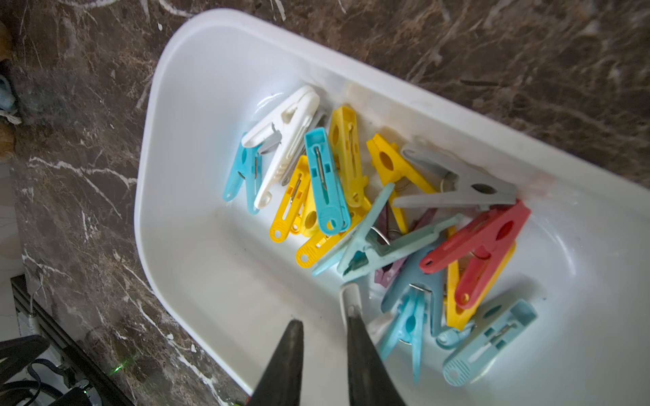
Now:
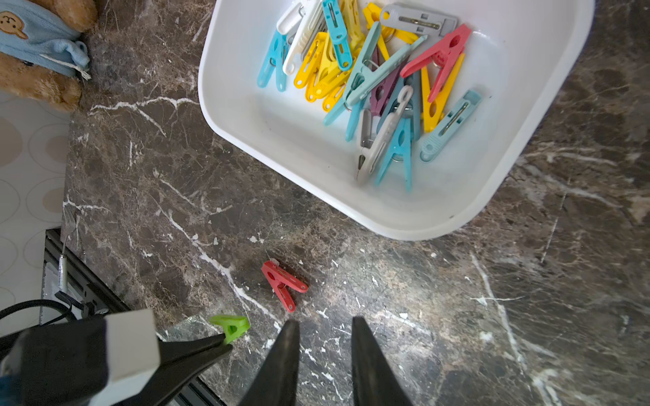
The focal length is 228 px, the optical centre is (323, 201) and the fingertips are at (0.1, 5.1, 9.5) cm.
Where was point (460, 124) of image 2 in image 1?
[501, 348]
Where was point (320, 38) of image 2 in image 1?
[304, 169]
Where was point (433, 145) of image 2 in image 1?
[460, 374]
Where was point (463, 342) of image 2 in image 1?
out of view
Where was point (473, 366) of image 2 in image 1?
out of view
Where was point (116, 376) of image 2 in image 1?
out of view
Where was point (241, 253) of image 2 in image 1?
[222, 370]
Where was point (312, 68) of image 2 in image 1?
[295, 212]
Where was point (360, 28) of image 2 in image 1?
[362, 181]
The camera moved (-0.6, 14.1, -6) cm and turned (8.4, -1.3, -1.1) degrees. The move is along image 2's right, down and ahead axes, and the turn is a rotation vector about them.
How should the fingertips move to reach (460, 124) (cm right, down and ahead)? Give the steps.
Match in image 1: (501, 348)
Lens distortion: small
Corrected for the turn = (501, 348) rotated by (-8.4, 1.3, 1.1) degrees = (528, 409)
Disparity in y = 409 - 124 = 285 px
Pixels from centre = 409 - 201 = 208 px
Depth = (focal length * move down - pixels from centre * move ahead) / disparity = (228 * 14.1 - 208 * (-6)) / 285 = (3214.8 - (-1248)) / 285 = 4462.8 / 285 = 15.7 cm
Right of the camera: about 9.5 cm
Down from the camera: about -4.9 cm
Offset = (right, down, depth) - fingertips = (9.5, -4.9, 15.7) - (0.1, 5.1, 9.5) = (9.4, -10.0, 6.2) cm
If I closed now, would that point be between the fingertips? no
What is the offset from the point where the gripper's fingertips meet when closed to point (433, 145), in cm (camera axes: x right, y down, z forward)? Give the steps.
Match in image 1: (460, 374)
Lens distortion: small
Corrected for the turn = (460, 374) rotated by (-8.4, 1.3, 1.1) degrees = (483, 440)
Disparity in y = 440 - 145 = 295 px
Pixels from centre = 440 - 201 = 239 px
Depth = (focal length * move down - pixels from centre * move ahead) / disparity = (228 * 14.1 - 239 * (-6)) / 295 = (3214.8 - (-1434)) / 295 = 4648.8 / 295 = 15.8 cm
Right of the camera: about 7.6 cm
Down from the camera: about -3.6 cm
Offset = (right, down, depth) - fingertips = (7.6, -3.6, 15.8) - (0.1, 5.1, 9.5) = (7.5, -8.7, 6.3) cm
If I closed now, would that point be between the fingertips? no
